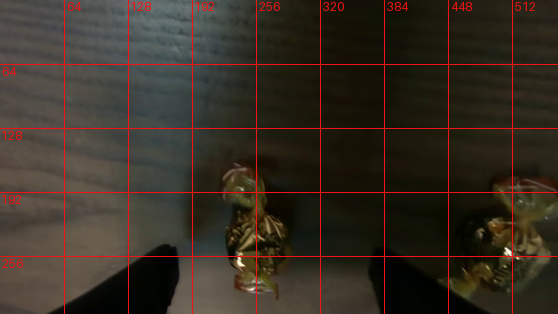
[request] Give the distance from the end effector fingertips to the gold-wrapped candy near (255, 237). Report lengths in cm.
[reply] 1.0 cm
